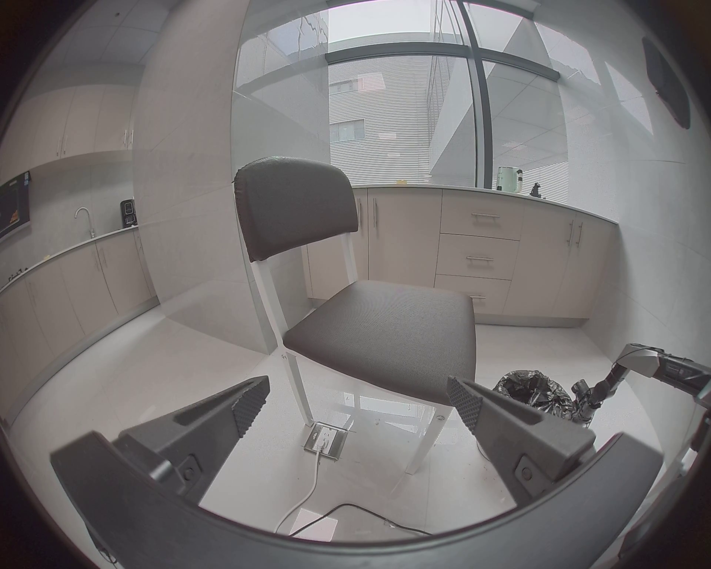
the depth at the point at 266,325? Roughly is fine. Roughly 856 mm
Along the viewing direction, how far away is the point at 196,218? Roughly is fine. Roughly 683 mm
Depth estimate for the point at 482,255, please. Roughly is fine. Roughly 885 mm
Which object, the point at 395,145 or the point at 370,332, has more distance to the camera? The point at 395,145
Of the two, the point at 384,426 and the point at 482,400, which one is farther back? The point at 384,426
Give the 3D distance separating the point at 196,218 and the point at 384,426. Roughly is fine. Roughly 1142 mm
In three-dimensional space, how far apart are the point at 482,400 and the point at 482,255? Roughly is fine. Roughly 1050 mm
